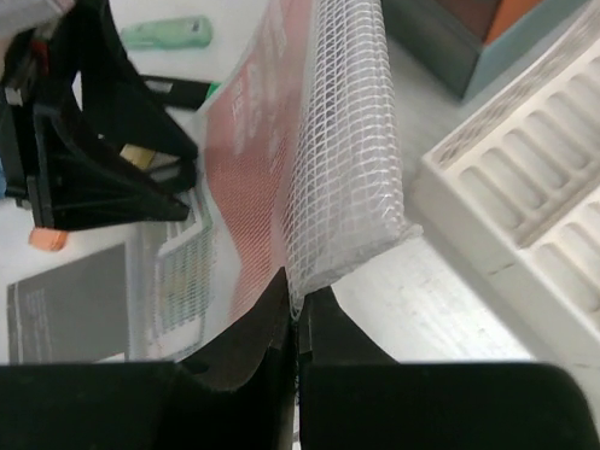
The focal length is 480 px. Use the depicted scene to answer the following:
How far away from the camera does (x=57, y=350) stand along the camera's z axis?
0.378m

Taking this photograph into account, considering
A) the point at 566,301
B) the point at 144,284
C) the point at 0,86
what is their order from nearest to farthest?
the point at 0,86
the point at 566,301
the point at 144,284

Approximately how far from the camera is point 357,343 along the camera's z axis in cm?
8.6

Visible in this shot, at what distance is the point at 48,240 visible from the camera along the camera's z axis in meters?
0.392

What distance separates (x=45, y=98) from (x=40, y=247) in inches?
8.46

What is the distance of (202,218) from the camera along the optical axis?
13.04 inches

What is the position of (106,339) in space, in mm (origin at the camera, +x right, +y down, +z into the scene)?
(-148, 88, 372)

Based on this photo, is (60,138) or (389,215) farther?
(60,138)

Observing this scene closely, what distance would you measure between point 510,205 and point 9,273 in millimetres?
406

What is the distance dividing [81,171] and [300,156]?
0.620 ft

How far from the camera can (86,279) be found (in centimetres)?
38.9

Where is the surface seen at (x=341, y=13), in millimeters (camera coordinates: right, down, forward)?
(11, -56, 125)

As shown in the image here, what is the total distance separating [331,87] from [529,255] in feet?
0.905

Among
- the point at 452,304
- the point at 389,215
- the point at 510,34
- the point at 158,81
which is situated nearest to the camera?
the point at 389,215

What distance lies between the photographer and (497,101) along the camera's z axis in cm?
30.0

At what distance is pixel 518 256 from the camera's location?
0.258m

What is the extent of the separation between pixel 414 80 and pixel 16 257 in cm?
36.3

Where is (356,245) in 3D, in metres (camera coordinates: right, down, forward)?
(0.012, 0.004, 0.101)

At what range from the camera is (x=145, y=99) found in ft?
0.980

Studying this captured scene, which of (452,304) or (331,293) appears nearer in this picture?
(331,293)

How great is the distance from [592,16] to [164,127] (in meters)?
0.277

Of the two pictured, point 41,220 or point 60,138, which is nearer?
point 60,138

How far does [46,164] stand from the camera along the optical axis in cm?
24.2
